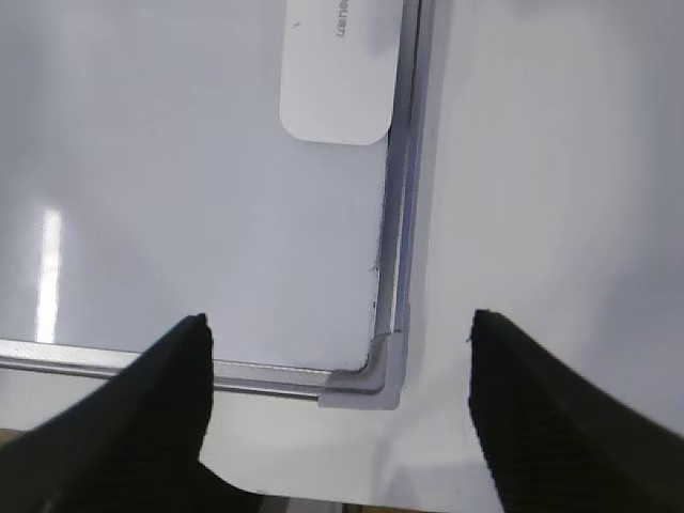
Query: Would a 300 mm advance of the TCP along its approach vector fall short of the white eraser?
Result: Nope.
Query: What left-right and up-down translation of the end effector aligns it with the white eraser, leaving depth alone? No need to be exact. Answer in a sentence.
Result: Correction is 4 mm right and 49 mm up.
